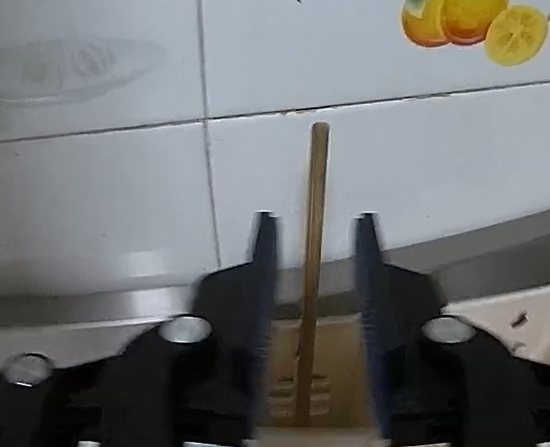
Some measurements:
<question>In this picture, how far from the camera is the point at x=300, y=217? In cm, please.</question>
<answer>Around 30.7 centimetres.</answer>
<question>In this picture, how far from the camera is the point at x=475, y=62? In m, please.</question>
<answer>Estimated at 0.265 metres.</answer>
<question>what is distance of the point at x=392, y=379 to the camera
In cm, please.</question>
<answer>It's about 7.9 centimetres away.</answer>
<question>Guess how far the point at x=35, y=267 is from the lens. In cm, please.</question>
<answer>Maybe 29.1 centimetres.</answer>
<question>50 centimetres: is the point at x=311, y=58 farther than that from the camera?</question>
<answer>No</answer>
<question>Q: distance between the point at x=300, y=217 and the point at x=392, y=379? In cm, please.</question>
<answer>About 23.0 centimetres apart.</answer>
